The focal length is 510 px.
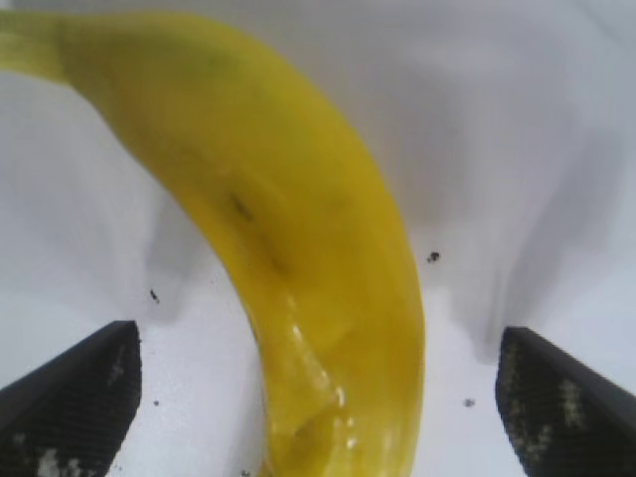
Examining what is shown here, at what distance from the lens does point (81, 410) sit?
0.09 meters

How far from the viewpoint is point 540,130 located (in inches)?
4.81

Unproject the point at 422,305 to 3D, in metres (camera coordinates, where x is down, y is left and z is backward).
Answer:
(0.020, -0.027, -0.133)

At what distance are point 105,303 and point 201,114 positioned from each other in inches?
2.66

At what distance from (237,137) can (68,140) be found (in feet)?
0.17

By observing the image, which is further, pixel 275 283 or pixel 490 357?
pixel 490 357

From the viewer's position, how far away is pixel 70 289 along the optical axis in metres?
0.14

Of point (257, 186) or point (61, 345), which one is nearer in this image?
point (257, 186)

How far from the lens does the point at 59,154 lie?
127 millimetres

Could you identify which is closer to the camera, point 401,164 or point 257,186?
point 257,186

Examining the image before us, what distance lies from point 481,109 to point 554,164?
2.3cm

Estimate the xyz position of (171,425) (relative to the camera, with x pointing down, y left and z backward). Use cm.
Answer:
(5.8, 4.4, -15.0)

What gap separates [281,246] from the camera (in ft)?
0.33

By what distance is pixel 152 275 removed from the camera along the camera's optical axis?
5.35 inches

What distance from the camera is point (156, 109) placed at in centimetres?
10.1

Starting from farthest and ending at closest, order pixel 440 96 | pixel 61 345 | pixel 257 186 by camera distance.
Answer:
pixel 61 345, pixel 440 96, pixel 257 186

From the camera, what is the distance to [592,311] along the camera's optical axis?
0.445 ft

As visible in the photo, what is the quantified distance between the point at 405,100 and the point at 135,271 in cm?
8.2

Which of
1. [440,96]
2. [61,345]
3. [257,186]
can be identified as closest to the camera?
[257,186]

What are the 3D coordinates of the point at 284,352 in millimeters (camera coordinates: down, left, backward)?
(26, 8, -106)

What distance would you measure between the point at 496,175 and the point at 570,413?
0.06 meters

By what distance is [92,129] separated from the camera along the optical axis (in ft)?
0.41

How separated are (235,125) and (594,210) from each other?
0.297 ft
